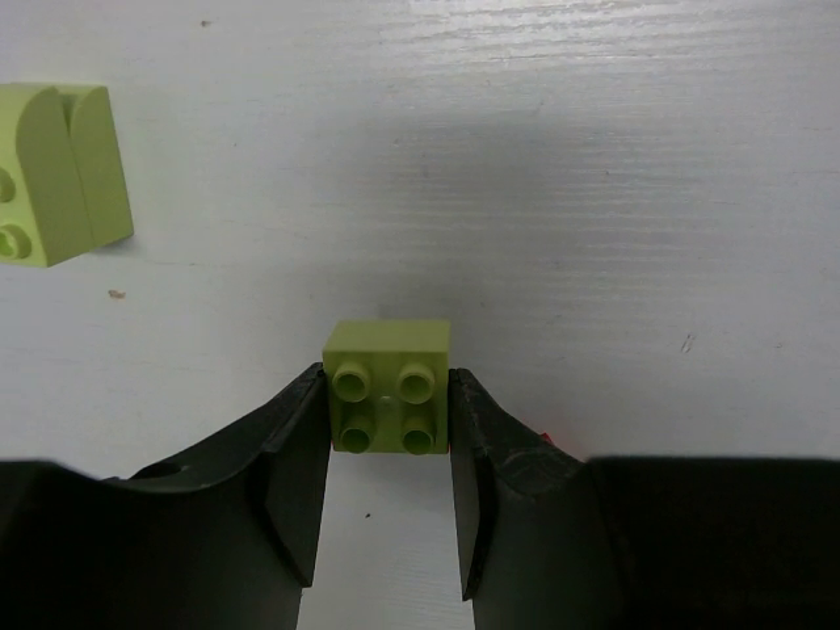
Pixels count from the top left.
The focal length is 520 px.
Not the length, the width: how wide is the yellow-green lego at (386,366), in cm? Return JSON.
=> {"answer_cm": 3.0}
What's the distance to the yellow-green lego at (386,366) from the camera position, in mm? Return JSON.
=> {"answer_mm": 130}
